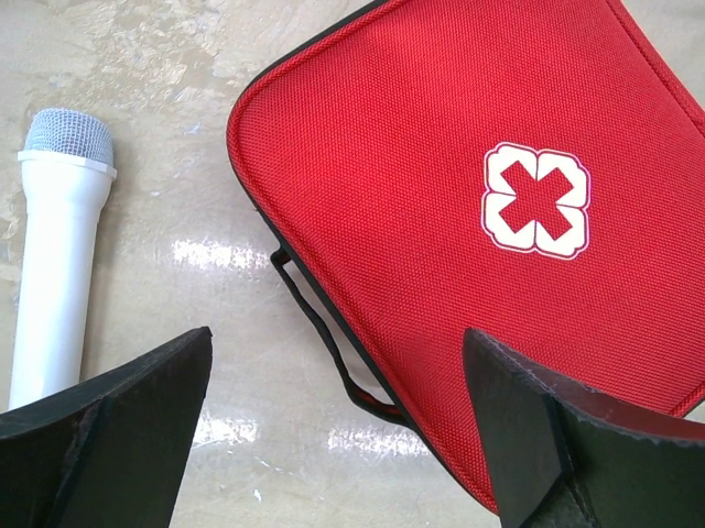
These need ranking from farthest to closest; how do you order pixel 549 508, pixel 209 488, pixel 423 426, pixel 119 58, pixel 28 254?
pixel 119 58 > pixel 209 488 > pixel 28 254 > pixel 423 426 > pixel 549 508

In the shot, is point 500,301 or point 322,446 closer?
point 500,301

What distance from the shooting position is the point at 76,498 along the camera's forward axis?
0.076 metres

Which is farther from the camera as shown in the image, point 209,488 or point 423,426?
point 209,488

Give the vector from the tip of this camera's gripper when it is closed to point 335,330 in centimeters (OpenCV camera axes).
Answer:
(-0.8, 1.8, 13.9)

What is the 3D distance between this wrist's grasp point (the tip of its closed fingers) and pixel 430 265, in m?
0.069

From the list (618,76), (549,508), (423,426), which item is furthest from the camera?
(618,76)

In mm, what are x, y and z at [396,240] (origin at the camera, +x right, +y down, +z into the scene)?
(17, -13, 198)

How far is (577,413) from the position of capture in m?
0.078

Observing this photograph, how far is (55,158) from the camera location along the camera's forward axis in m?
0.235

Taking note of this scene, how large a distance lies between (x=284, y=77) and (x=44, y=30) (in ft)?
0.694

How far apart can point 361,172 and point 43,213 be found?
0.612ft

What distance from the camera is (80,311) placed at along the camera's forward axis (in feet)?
0.841

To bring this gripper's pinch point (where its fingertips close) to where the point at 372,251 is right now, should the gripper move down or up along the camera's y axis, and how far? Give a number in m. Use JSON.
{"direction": "up", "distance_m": 0.032}

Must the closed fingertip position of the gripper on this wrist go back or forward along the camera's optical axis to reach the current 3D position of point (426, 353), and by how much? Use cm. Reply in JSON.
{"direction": "forward", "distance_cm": 4.3}

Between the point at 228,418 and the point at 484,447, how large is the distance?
19.6cm

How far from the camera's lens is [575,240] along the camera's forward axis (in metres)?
0.206

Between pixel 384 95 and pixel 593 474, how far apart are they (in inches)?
7.16

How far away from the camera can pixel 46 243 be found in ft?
0.796

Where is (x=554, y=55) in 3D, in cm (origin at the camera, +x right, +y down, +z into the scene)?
(10.0, -10.9, 21.7)

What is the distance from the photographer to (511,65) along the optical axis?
0.704 ft

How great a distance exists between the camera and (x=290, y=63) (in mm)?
203

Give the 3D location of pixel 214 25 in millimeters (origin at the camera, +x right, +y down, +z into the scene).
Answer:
(-103, -171, 301)

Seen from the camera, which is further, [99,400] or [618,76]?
[618,76]

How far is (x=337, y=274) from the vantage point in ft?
0.628

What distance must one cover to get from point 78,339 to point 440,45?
26.3cm

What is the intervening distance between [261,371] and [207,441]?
55mm
